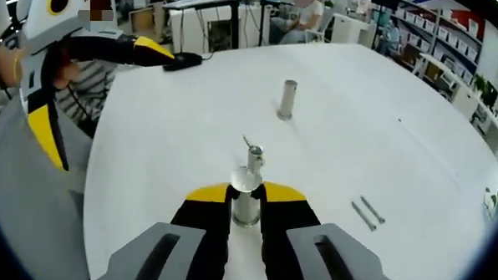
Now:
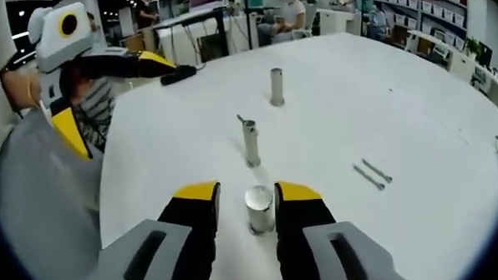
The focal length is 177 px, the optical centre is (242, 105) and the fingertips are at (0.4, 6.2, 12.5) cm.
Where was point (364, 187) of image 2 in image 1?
[358, 225]
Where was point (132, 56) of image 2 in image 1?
[127, 41]
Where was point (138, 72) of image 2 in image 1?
[132, 59]
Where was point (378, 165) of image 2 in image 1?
[374, 204]
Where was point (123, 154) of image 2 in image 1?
[115, 143]
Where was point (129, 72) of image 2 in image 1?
[122, 57]
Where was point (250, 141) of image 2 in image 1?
[254, 168]
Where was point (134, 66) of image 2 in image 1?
[129, 52]
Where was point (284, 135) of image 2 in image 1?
[287, 157]
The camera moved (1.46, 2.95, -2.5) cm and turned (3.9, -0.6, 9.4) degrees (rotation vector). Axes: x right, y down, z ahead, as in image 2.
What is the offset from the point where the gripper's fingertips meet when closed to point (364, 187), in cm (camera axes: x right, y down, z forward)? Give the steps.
Match in image 1: (358, 225)
Lens distortion: too large to triangulate
Depth ≈ 14.9 cm
Right of the camera ≈ 13.8 cm
Down from the camera ≈ 9.3 cm
Offset = (right, down, depth) − fingertips = (13.8, 9.3, 14.9) − (0.4, 6.2, 12.5) = (13.4, 3.1, 2.4) cm
Between the fingers? no
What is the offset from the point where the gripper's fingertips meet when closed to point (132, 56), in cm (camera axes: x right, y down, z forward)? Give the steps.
Match in image 1: (127, 41)
Lens distortion: too large to triangulate
Depth ≈ 17.2 cm
Right of the camera ≈ -12.7 cm
Down from the camera ≈ -5.7 cm
Offset = (right, down, depth) − fingertips = (-12.7, -5.7, 17.2) − (0.4, 6.2, 12.5) = (-13.1, -11.9, 4.7) cm
Between the fingers? no
